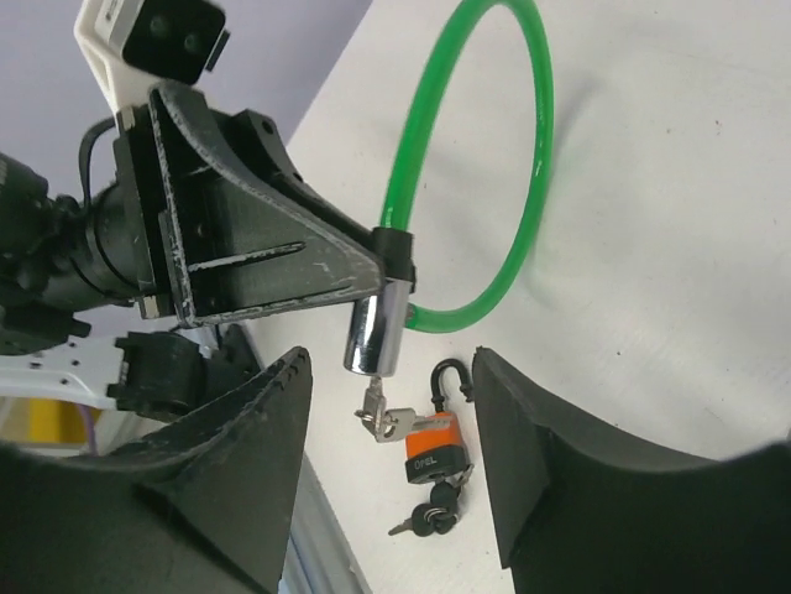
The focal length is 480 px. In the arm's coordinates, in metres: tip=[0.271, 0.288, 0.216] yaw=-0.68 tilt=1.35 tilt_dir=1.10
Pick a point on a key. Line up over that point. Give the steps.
Key: pixel (418, 525)
Going straight down, the gripper lands at: (620, 423)
Error right in the image ~ -0.148 m
Error up in the image ~ -0.060 m
Image right, in the arm's axes = (cos(yaw), sin(yaw)) = (cos(-0.68), sin(-0.68)) = (0.778, -0.629)
Image up, in the arm's axes = (-sin(yaw), cos(yaw)) = (0.629, 0.778)
Move = error right * image right + error up * image up = -0.148 * (0.778, -0.629) + (-0.060) * (0.629, 0.778) = (-0.153, 0.046) m
New position = tip + move = (0.271, 0.288) + (-0.153, 0.046) = (0.118, 0.334) m
Length of the move = sqrt((-0.153)**2 + 0.046**2) = 0.160 m
Lined up already (within 0.02 m)? 0.160 >= 0.02, so no
